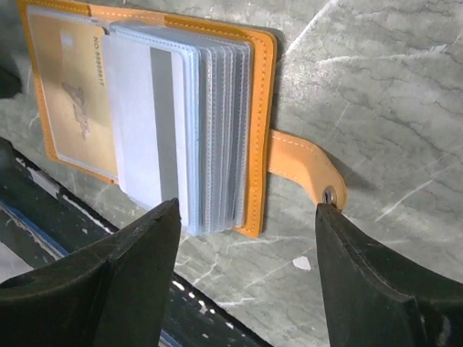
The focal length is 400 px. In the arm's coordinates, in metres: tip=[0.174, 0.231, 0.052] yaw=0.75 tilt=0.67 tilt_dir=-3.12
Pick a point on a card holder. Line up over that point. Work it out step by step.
Card holder: pixel (281, 154)
Spot straight below the gripper: (292, 169)
Offset right in the picture ≈ -0.007 m
Offset up in the picture ≈ 0.005 m
Picture right, in the arm's axes = (cos(yaw), sin(yaw)) = (cos(0.75), sin(0.75)) = (0.732, 0.682)
Picture up, in the arm's axes = (-sin(yaw), cos(yaw)) = (-0.682, 0.732)
Move = offset right * picture right + offset up * picture up = -0.007 * (0.732, 0.682) + 0.005 * (-0.682, 0.732) = (-0.009, -0.001) m
New position = tip + move = (0.174, 0.231) + (-0.009, -0.001) = (0.165, 0.230) m
Length of the move = sqrt((-0.009)^2 + (-0.001)^2) = 0.009 m
Lined up before moving (within 0.02 m)? 0.009 < 0.02, so yes
